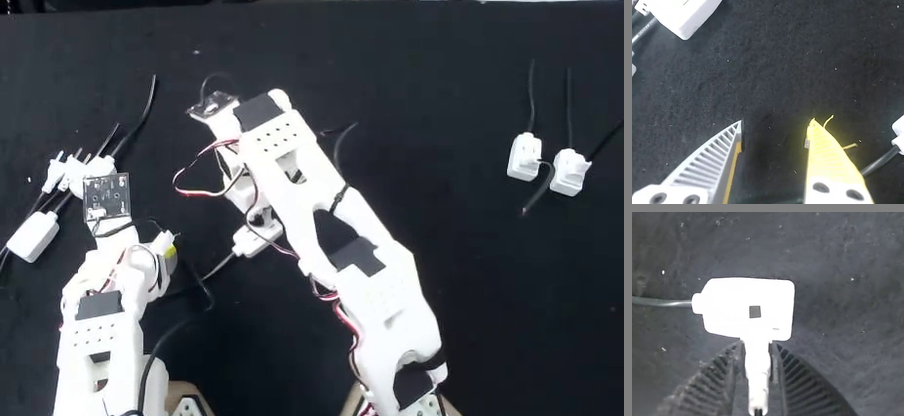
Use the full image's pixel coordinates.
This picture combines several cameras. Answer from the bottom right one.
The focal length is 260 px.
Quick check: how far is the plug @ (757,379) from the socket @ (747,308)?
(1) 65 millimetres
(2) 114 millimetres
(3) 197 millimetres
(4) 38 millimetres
(4)
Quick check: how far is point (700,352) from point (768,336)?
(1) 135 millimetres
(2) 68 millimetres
(2)
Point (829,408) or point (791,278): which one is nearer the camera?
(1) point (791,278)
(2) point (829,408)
(2)
